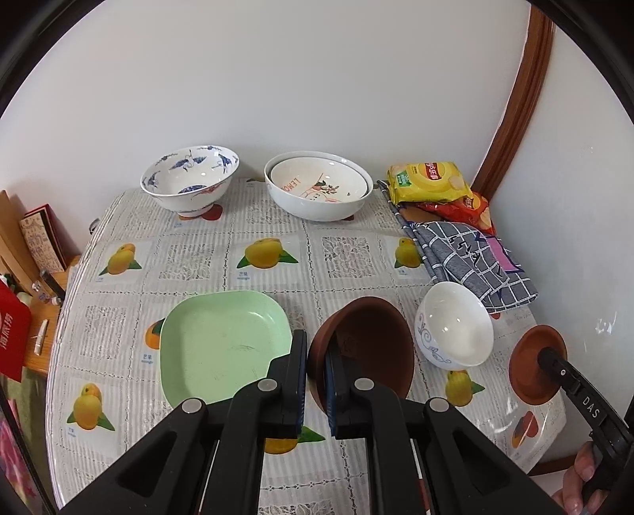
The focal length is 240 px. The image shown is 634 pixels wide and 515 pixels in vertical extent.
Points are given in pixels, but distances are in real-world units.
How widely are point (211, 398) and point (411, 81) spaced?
0.650 m

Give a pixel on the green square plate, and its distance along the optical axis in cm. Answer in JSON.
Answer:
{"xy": [222, 345], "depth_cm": 25.3}

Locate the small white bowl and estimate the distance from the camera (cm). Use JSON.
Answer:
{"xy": [456, 329], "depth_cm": 31.2}

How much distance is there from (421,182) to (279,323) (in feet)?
1.327

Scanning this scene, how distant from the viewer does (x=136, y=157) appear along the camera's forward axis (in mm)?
385

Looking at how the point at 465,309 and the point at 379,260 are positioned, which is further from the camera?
the point at 379,260

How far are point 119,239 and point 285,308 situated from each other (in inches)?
13.06

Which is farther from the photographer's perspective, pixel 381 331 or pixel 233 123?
pixel 233 123

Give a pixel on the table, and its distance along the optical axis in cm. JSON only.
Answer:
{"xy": [198, 246], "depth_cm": 35.1}

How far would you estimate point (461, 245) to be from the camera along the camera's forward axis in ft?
1.298

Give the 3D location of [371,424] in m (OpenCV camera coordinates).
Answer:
(0.017, 0.044, 0.061)

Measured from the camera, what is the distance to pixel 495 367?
29.1 cm

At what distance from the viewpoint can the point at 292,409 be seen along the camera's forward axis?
0.227 ft

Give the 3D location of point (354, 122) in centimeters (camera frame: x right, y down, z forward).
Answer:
(8.9, -32.8, 44.2)

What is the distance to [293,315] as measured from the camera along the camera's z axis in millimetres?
306

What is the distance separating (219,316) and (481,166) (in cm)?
77.8

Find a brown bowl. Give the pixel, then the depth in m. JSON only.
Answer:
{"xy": [365, 349], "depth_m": 0.130}

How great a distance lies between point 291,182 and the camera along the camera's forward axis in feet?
1.512

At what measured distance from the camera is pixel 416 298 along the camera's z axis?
352mm

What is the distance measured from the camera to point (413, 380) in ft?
0.893

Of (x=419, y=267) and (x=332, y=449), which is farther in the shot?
(x=419, y=267)

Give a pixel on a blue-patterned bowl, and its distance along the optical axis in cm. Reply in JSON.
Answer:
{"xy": [190, 184], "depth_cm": 41.8}
